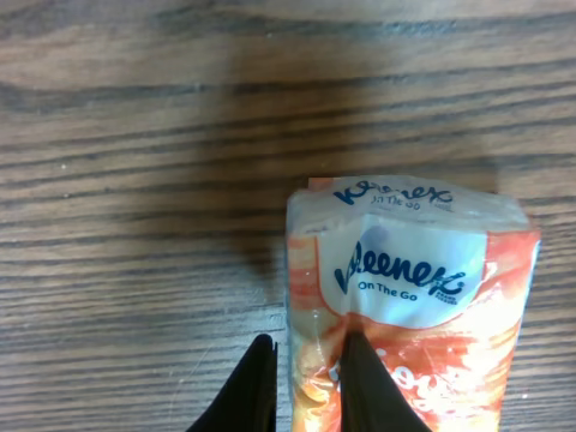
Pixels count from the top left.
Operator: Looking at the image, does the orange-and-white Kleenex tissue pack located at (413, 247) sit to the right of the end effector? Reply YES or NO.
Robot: YES
